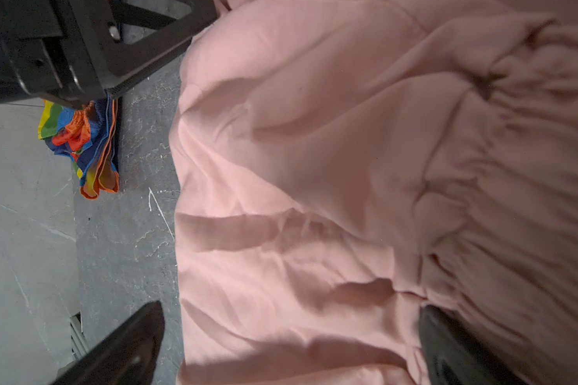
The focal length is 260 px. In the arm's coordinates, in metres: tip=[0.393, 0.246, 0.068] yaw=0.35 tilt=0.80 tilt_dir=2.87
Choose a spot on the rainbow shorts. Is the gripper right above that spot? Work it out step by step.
Rainbow shorts: at (95, 151)
Where the gripper would land: (333, 284)
Offset right in the picture ≈ -0.327 m
Offset up in the picture ≈ 0.059 m
Picture right, in the arm's axes = (cos(yaw), sin(yaw)) = (cos(0.35), sin(0.35)) = (0.939, 0.343)
Picture up, in the arm's axes = (-sin(yaw), cos(yaw)) = (-0.343, 0.939)
Move = offset right × picture right + offset up × picture up = -0.327 × (0.939, 0.343) + 0.059 × (-0.343, 0.939) = (-0.327, -0.057) m
Target = tip + move = (0.393, 0.246) + (-0.327, -0.057) = (0.066, 0.189) m
Distance to move = √((-0.327)² + (-0.057)²) = 0.332 m
Lined up (within 0.02 m)? 0.332 ≥ 0.02, so no
